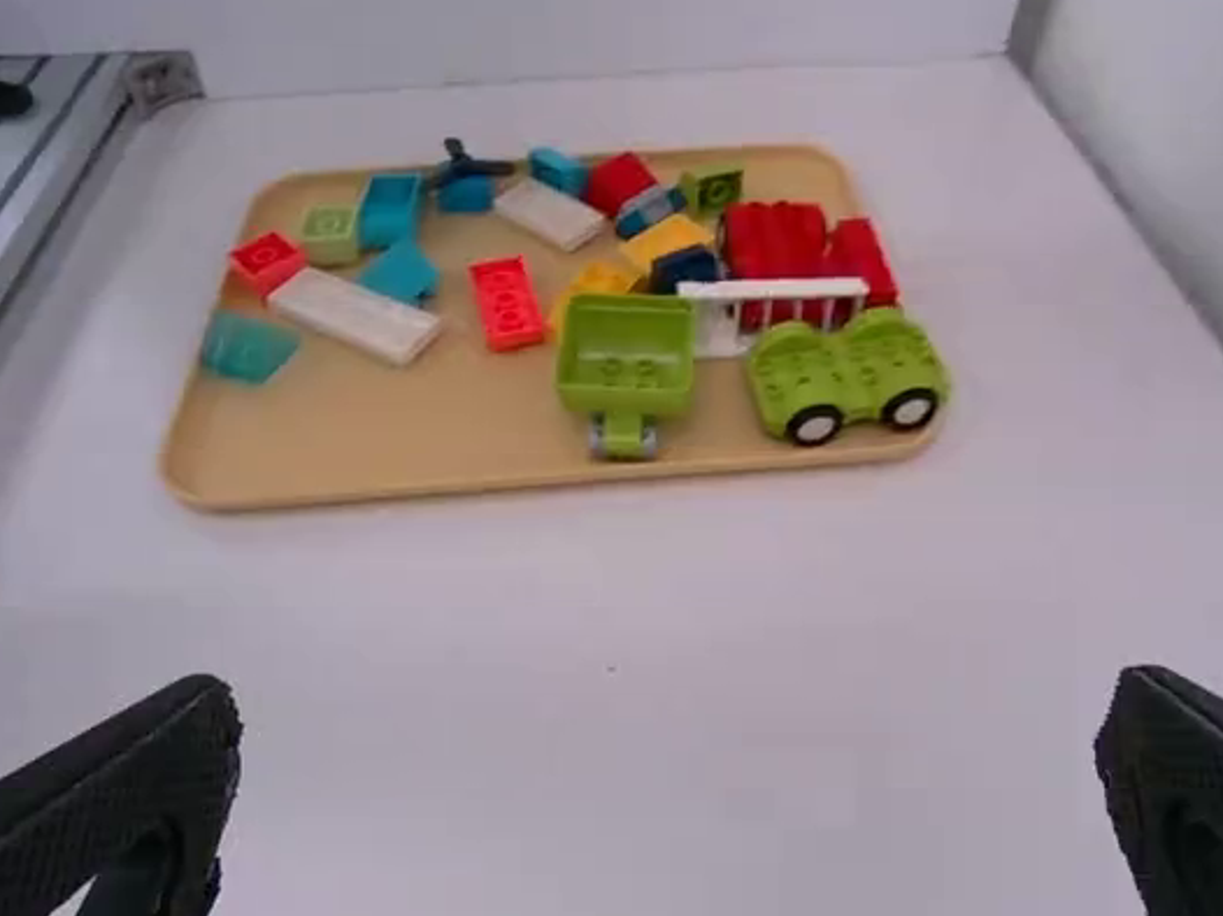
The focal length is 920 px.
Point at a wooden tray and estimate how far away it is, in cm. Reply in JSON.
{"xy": [345, 426], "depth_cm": 45.7}
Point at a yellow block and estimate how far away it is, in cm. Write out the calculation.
Location: (680, 233)
Opposite edges: (626, 257), (704, 226)
Span in pixels = sqrt((704 - 626)^2 + (257 - 226)^2) = 84 px
Actual span ≈ 5.0 cm
Depth = focal length * actual span / span in pixels = 920 * 5.0 / 84 = 54.8 cm
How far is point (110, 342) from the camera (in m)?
0.502
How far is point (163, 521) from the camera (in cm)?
42.0
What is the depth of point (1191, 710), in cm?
8.0
